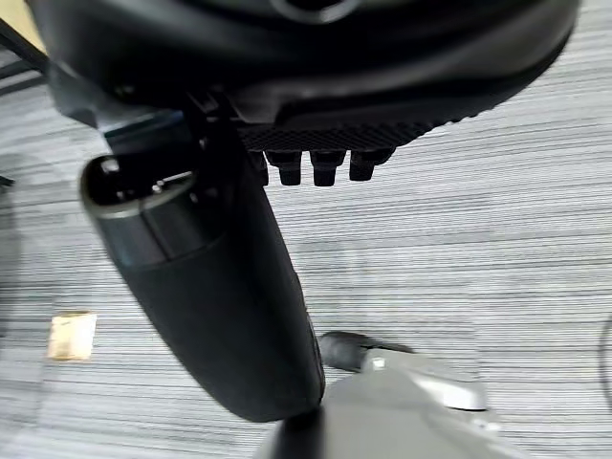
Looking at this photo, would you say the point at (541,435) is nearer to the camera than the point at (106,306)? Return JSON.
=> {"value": true}
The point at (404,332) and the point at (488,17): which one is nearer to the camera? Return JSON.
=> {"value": "point at (488,17)"}
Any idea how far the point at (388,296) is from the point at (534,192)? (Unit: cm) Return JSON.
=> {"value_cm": 35.9}
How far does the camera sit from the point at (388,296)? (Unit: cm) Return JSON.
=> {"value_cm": 58.6}
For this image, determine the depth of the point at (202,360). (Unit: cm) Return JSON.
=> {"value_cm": 7.2}
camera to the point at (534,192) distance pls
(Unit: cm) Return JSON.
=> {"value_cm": 57.8}
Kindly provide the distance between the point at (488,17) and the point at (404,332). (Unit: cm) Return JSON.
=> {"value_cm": 59.1}
